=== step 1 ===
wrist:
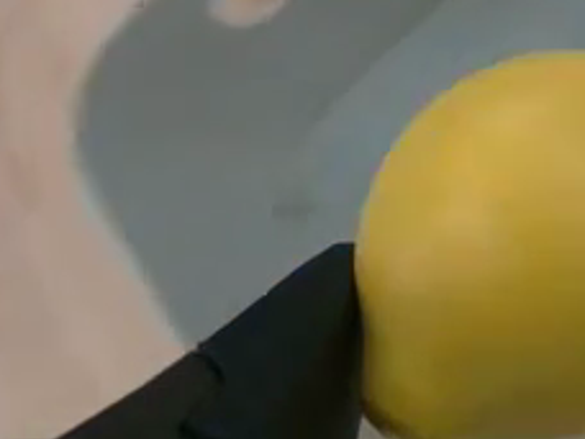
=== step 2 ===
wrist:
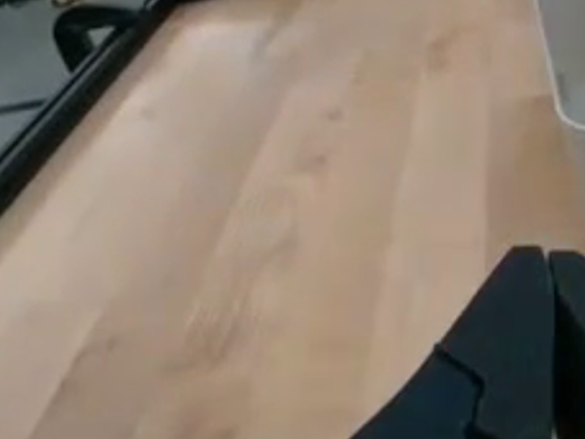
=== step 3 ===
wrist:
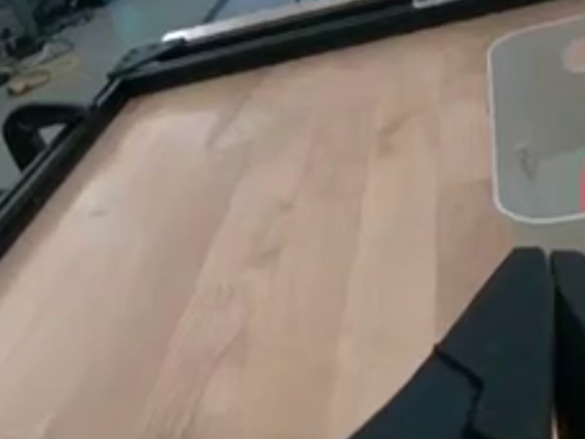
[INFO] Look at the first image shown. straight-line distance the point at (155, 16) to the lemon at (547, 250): 0.128 m.
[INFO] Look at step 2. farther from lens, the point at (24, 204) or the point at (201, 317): The point at (24, 204).
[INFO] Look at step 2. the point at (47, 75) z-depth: 3.269 m.
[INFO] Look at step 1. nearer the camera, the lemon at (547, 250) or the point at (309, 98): The lemon at (547, 250).
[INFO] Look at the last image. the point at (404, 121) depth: 0.572 m.
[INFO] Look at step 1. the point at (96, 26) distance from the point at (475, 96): 0.230 m.
